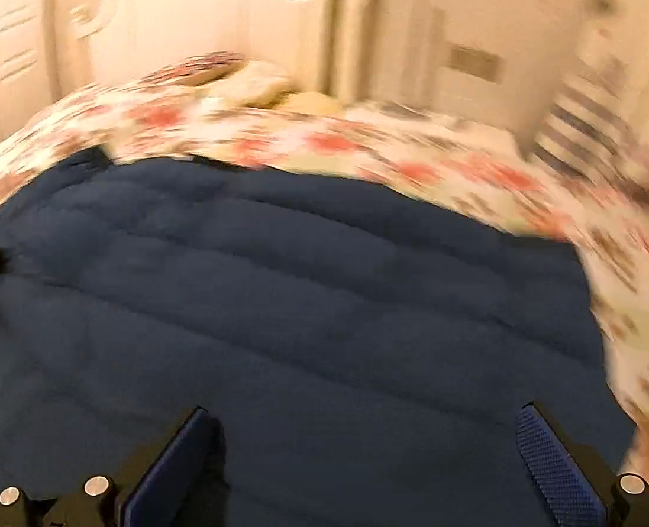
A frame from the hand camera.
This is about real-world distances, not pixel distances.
Measure the straight-line distance from the spot at (388, 225) to the spot at (381, 214).
approximately 0.009 metres
Please report the distance between the lens and the spot at (388, 225).
approximately 0.193 metres
what depth is the spot at (583, 51) at
approximately 0.607 metres
Of the spot at (226, 143) and the spot at (381, 214), which is a longer way from the camera?
the spot at (226, 143)
Estimate the camera's range to the spot at (462, 307).
approximately 0.150 metres
What distance separates the spot at (378, 245) from the camera?
approximately 0.179 metres
